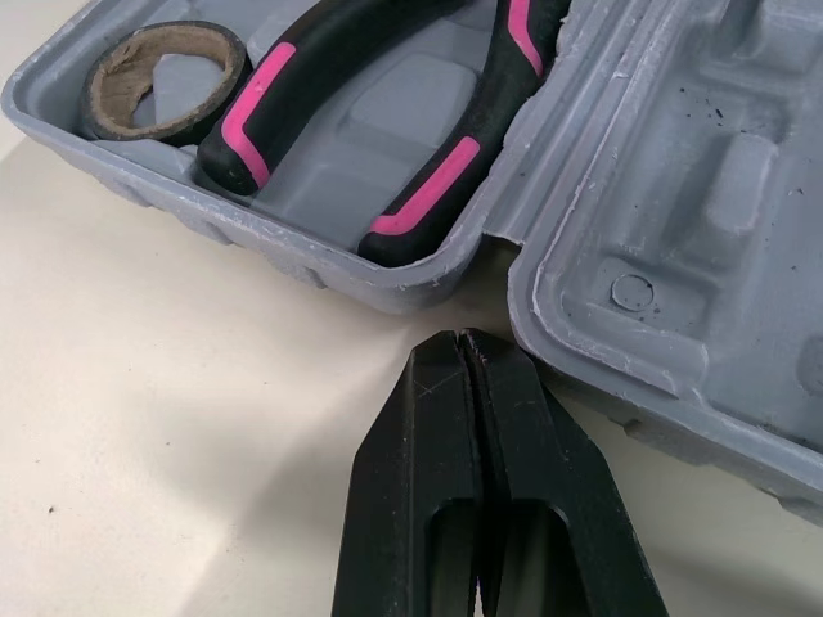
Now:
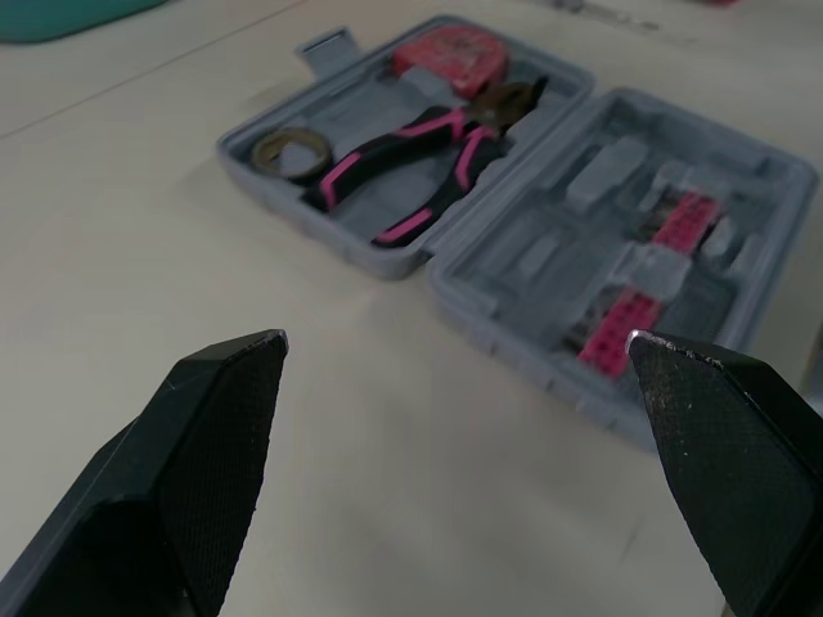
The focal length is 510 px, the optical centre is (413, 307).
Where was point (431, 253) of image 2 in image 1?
[507, 242]
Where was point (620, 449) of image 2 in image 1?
out of view
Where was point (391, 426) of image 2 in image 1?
out of view
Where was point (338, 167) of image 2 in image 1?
[252, 88]
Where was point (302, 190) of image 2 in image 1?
[192, 157]
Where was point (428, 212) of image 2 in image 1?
[473, 145]
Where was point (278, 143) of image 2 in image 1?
[140, 63]
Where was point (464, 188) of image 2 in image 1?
[535, 69]
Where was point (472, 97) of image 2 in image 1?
out of view
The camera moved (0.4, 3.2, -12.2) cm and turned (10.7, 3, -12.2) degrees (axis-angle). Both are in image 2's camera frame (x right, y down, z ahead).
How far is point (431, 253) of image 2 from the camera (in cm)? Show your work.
Same point in image 1: (507, 242)
Lens distortion: small
With the camera's turn undone = (507, 242) rotated by (-10.7, -3, 12.2) degrees = (481, 355)
Parallax in y = 355 - 253 = 102 px
Pixels from centre = 355 - 307 = 48 px
Depth = (focal length * move down - pixels from centre * move ahead) / parallax = (510 * 3.2 - 48 * (-12.2)) / 102 = (1632 - (-585.6)) / 102 = 2217.6 / 102 = 21.7 cm
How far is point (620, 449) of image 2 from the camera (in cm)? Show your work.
Same point in image 1: out of view, so can't triangulate
Depth by eye ≈ 18.0 cm
